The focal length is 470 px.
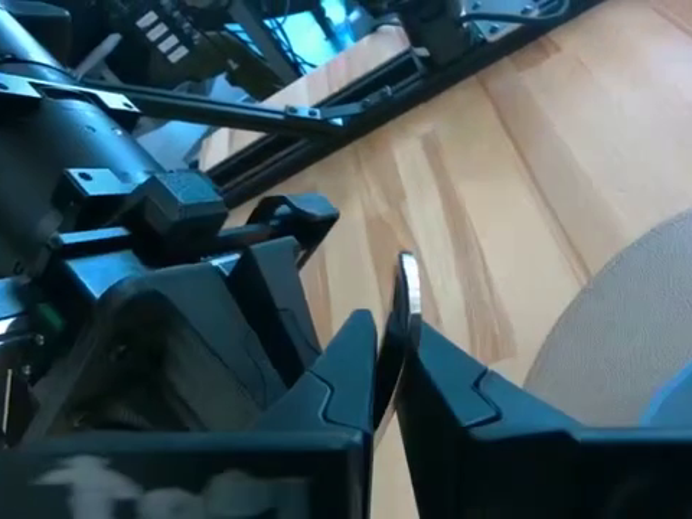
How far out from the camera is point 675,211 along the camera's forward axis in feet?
0.896

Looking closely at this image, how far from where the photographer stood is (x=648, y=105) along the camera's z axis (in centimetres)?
31.7

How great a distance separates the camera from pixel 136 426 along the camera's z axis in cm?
11.2

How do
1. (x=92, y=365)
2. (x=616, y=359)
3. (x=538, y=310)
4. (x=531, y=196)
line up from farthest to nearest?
(x=531, y=196) > (x=538, y=310) > (x=616, y=359) > (x=92, y=365)

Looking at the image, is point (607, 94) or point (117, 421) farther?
point (607, 94)

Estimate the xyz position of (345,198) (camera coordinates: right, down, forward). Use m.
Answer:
(-0.001, -0.056, 0.428)

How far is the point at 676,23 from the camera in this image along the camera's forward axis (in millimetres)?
339

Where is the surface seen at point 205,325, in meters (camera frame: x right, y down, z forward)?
(-0.033, 0.015, 0.109)

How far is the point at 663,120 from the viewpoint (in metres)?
0.306

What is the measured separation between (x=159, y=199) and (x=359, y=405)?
0.291 feet

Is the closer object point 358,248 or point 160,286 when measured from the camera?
point 160,286

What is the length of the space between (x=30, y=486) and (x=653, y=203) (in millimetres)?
330

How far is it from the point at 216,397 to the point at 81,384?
1.18 inches

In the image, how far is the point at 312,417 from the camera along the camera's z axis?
6.1 cm

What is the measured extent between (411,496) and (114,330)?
22.4 centimetres

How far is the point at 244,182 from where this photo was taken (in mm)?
499

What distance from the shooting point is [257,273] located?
13.0 centimetres

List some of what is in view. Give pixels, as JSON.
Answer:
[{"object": "silver spoon", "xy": [404, 289]}]
